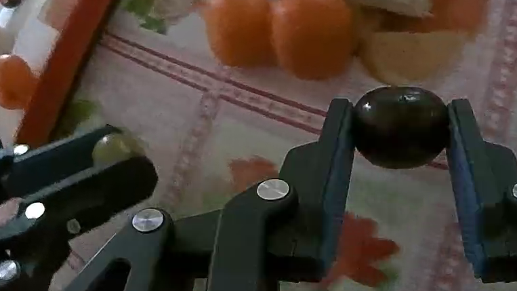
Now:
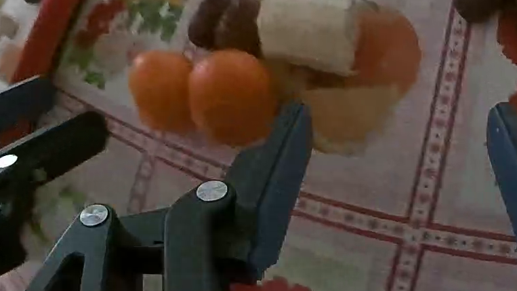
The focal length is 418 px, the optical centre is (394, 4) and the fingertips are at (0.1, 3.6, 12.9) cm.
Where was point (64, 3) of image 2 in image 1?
out of view
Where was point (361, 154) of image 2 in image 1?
[432, 90]
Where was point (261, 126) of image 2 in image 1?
[339, 63]
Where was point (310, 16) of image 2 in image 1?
out of view
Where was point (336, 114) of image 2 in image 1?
[409, 54]
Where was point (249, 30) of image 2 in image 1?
out of view
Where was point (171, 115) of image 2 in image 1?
[250, 46]
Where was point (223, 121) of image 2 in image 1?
[305, 49]
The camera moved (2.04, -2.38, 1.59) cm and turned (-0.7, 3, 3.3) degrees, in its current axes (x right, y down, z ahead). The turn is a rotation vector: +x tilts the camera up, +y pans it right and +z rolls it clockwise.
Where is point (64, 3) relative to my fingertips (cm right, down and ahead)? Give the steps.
Same point in image 1: out of view, so can't triangulate
Estimated depth ≈ 19.4 cm
Right of the camera ≈ -19.8 cm
Down from the camera ≈ 0.0 cm
Offset = (right, down, depth) − fingertips = (-19.8, 0.0, 19.4) − (0.1, 3.6, 12.9) = (-19.9, -3.6, 6.5) cm
Between the fingers? no
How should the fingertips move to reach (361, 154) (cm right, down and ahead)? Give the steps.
Same point in image 1: (432, 90)
Lens distortion: too large to triangulate
Estimated depth ≈ 14.6 cm
Right of the camera ≈ -1.2 cm
Down from the camera ≈ 5.5 cm
Offset = (right, down, depth) − fingertips = (-1.2, 5.5, 14.6) − (0.1, 3.6, 12.9) = (-1.3, 1.9, 1.7) cm
Between the fingers? no
